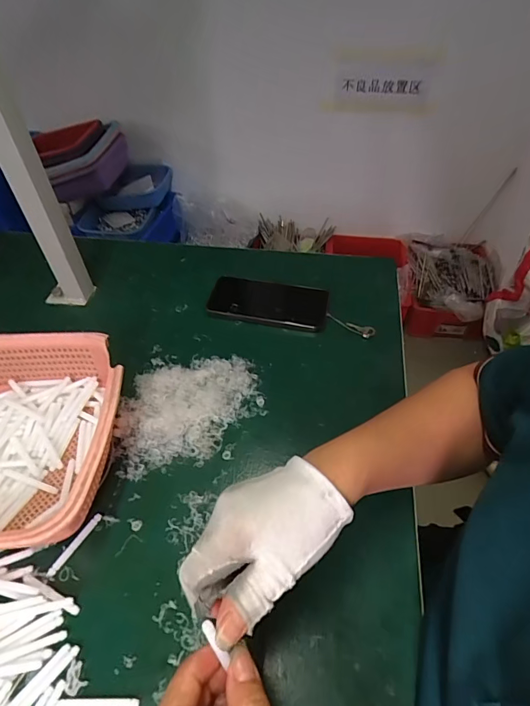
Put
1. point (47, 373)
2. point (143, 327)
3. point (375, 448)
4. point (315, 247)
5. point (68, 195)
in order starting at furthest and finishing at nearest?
point (315, 247), point (68, 195), point (143, 327), point (47, 373), point (375, 448)

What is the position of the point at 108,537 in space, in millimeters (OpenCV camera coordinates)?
(-142, 168, 373)

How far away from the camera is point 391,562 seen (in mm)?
349

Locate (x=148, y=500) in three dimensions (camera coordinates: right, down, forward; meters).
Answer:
(-0.112, 0.142, 0.395)

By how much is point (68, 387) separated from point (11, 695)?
0.882ft

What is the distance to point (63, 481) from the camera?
397mm

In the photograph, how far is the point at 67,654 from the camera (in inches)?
12.41

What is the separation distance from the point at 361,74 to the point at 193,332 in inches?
44.49

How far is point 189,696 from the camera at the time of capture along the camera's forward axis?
220 mm

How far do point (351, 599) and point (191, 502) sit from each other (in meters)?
0.162

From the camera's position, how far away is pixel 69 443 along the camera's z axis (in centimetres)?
42.2

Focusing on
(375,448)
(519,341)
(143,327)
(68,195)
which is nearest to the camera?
(375,448)

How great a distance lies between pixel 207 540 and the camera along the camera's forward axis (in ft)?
0.867

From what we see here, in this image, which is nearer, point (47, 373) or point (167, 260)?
point (47, 373)

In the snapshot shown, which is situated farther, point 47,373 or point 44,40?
point 44,40

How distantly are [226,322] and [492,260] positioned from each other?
4.487 ft

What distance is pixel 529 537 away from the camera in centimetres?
21.0

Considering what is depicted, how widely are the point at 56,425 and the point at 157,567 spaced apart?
7.17 inches

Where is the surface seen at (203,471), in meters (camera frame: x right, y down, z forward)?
(-0.061, 0.118, 0.412)

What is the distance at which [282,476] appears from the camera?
11.28 inches

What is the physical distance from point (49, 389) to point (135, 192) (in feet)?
3.922

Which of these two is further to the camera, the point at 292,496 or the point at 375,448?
the point at 375,448

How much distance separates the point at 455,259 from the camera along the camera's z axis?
1.548 meters
